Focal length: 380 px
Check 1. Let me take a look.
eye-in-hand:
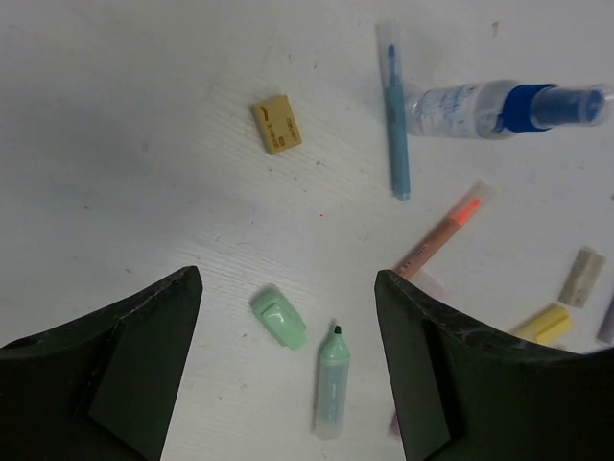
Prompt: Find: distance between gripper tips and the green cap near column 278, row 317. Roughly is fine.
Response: 127 mm

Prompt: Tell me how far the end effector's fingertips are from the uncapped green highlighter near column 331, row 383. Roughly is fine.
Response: 186 mm

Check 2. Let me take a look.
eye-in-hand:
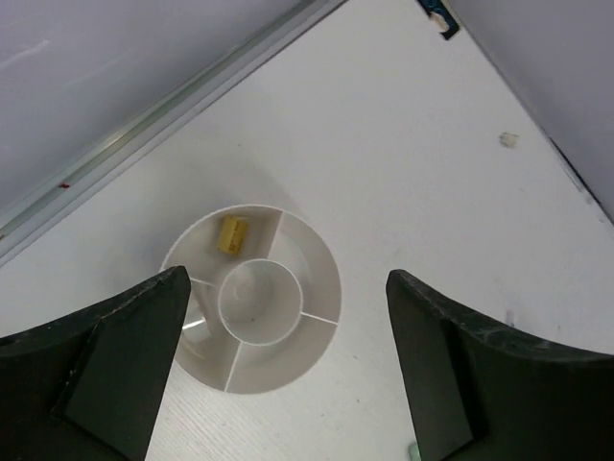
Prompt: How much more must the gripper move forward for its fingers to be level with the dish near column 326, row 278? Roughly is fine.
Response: 97 mm

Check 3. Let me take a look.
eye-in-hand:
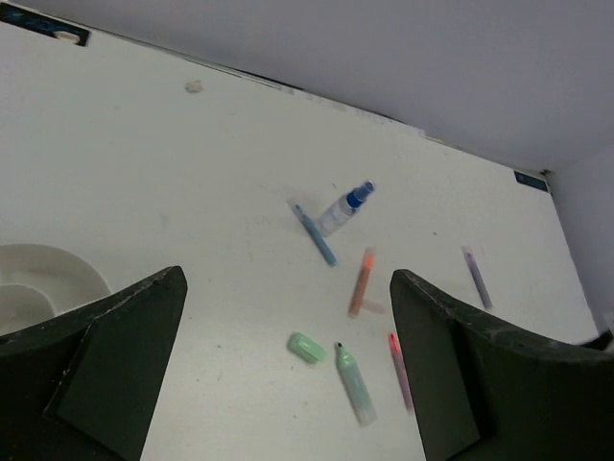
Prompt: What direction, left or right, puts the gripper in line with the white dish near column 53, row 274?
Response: Left

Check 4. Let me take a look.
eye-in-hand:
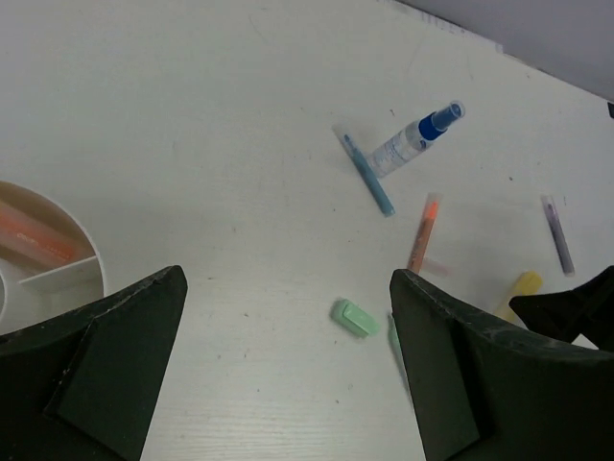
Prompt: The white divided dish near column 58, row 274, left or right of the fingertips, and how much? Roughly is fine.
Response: 138 mm left

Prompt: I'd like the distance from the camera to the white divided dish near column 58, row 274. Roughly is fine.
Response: 221 mm

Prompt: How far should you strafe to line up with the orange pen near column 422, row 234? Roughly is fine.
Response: 147 mm right

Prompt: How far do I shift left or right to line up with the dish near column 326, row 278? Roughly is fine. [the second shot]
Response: 28 mm right

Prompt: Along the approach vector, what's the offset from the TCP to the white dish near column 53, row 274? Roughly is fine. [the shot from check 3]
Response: 103 mm

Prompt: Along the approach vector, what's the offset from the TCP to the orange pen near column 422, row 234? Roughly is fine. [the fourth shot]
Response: 197 mm

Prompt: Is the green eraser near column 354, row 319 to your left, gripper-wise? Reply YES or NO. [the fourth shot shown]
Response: NO

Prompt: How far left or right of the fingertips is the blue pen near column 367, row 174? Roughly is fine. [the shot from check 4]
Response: 81 mm right

